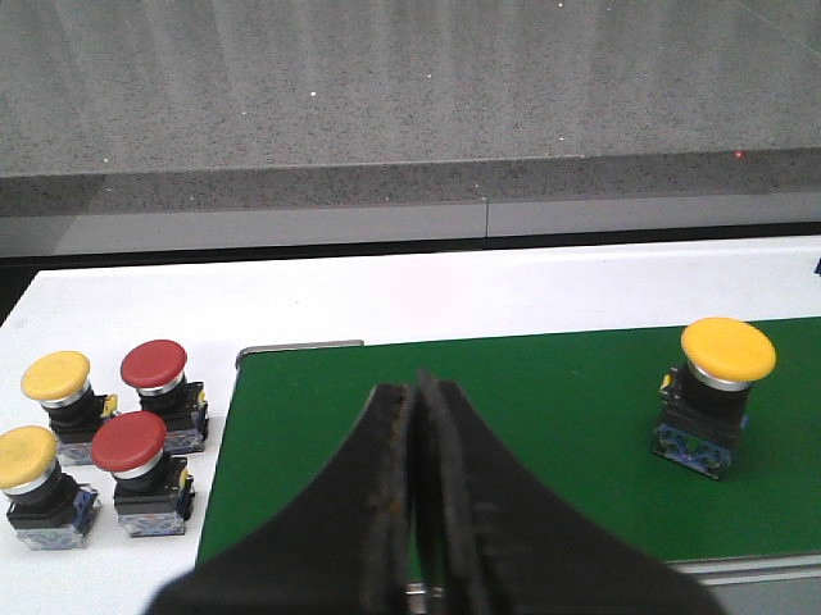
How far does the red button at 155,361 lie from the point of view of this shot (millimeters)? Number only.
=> 381
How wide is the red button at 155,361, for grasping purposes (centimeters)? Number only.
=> 3.6
